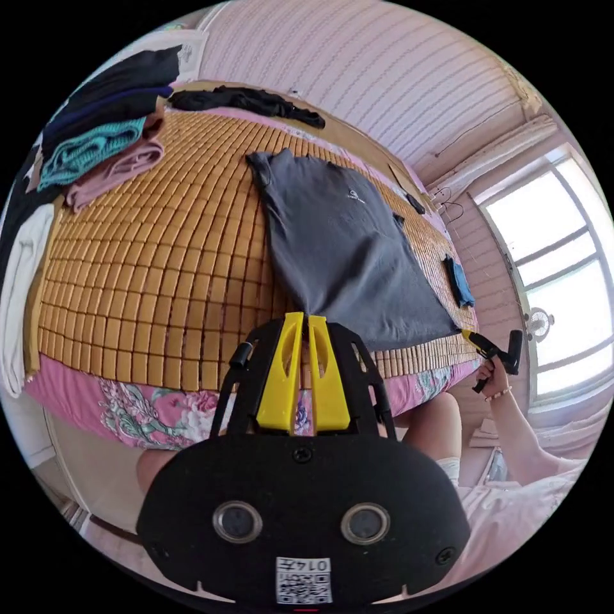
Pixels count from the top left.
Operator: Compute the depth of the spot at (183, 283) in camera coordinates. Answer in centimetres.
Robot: 21.3 cm
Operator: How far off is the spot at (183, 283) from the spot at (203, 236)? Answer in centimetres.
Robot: 8.6 cm
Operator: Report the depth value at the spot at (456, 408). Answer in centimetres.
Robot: 42.0 cm
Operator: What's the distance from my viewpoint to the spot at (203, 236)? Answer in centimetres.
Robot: 24.1 cm
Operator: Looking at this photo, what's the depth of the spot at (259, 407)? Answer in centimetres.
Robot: 6.4 cm
